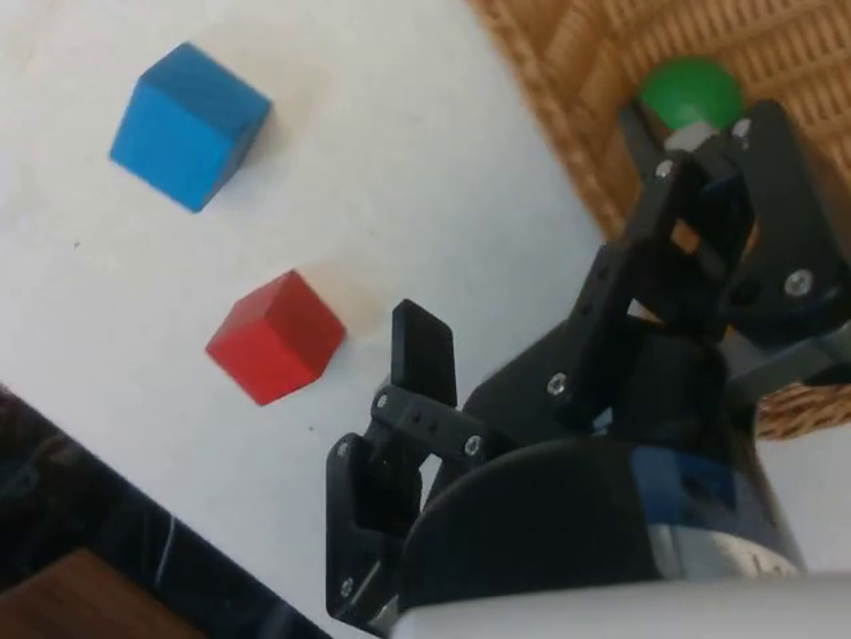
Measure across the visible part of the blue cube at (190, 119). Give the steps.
Real size ≈ 6.6 cm
Opposite edges: (150, 182), (224, 69)
Size in pixels = √((224 − 150)² + (182 − 69)²) = 135 px
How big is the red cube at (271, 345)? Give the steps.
Real size ≈ 6.6 cm
Opposite edges: (236, 381), (318, 298)
Size in pixels = √((318 − 236)² + (381 − 298)²) = 117 px
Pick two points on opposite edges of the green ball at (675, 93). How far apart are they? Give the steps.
Real size ≈ 3.8 cm
Opposite edges: (640, 93), (741, 93)
Size in pixels = 741 − 640 = 101 px
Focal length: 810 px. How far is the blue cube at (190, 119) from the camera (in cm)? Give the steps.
Distance = focal length × real size / size in pixels = 810 × 6.6 / 135 = 39.6 cm
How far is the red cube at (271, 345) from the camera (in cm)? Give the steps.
Distance = focal length × real size / size in pixels = 810 × 6.6 / 117 = 45.7 cm
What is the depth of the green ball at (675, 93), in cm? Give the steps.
Distance = focal length × real size / size in pixels = 810 × 3.8 / 101 = 30.5 cm
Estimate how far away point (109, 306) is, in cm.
51.9
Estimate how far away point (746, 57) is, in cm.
32.9
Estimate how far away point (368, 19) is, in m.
0.369
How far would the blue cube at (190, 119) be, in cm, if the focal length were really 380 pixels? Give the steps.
Distance = focal length × real size / size in pixels = 380 × 6.6 / 135 = 18.6 cm
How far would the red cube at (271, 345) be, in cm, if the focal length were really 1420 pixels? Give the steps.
Distance = focal length × real size / size in pixels = 1420 × 6.6 / 117 = 80.1 cm
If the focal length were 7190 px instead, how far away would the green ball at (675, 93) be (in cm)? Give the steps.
Distance = focal length × real size / size in pixels = 7190 × 3.8 / 101 = 270.5 cm
